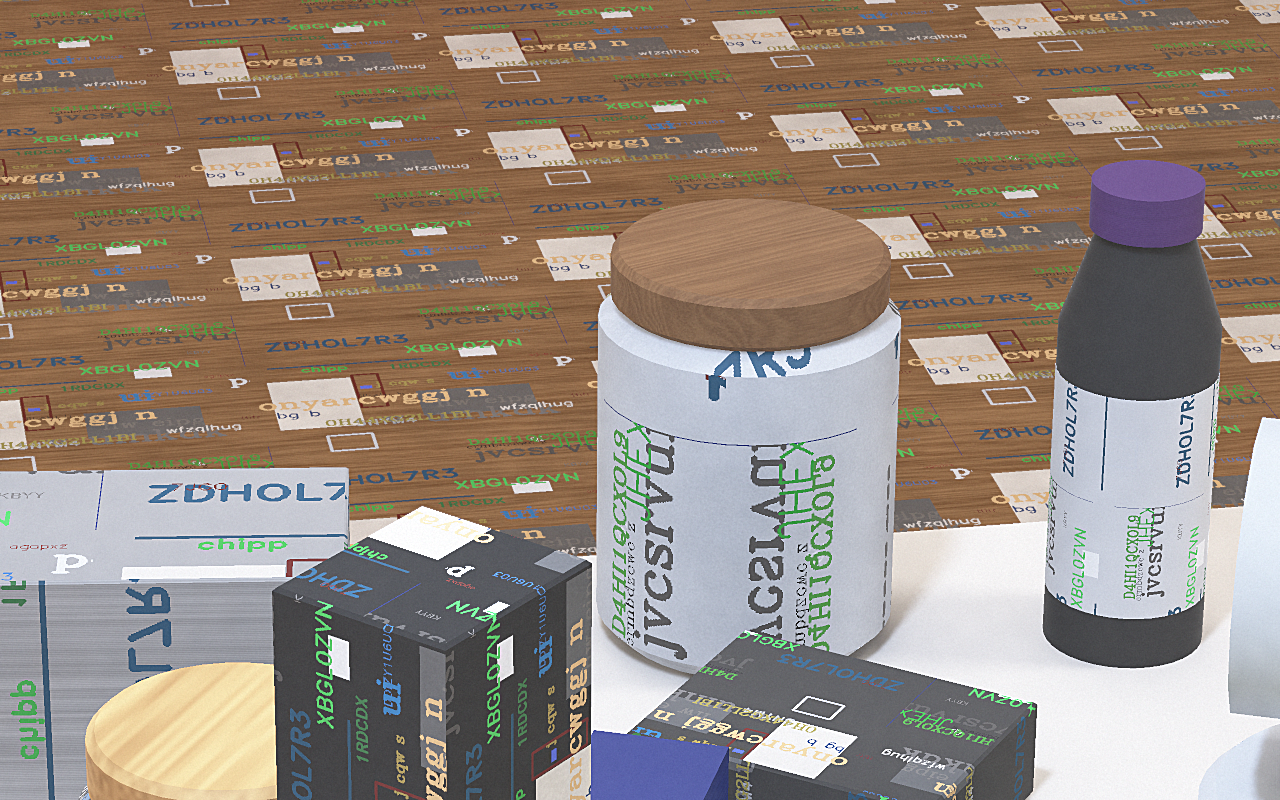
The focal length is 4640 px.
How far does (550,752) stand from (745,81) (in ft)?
8.835

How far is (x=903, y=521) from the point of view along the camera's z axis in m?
2.832

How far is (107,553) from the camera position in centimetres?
114.1

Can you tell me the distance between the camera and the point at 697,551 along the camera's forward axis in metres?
1.231

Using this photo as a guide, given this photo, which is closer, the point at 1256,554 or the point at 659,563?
the point at 1256,554

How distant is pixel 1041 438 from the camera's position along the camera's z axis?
2945 millimetres

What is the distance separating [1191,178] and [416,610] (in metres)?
0.438

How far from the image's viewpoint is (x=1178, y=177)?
122.7 cm

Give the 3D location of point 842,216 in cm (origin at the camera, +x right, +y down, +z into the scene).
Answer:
(5.5, -5.0, 125.7)

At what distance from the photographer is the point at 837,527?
4.047 feet

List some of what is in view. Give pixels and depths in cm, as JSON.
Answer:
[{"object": "bottle", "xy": [1134, 426], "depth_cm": 122.9}]

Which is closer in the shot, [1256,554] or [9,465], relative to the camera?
[1256,554]

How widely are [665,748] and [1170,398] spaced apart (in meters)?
0.190

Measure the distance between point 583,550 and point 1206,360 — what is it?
5.166 feet

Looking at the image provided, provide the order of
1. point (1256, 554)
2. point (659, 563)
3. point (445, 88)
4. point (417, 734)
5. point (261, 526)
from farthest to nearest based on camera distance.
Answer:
point (445, 88) → point (659, 563) → point (261, 526) → point (1256, 554) → point (417, 734)

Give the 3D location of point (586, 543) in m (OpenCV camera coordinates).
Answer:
(-0.032, 0.087, 2.799)

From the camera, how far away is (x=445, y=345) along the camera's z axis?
307.1cm

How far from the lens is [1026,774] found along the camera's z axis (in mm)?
1187
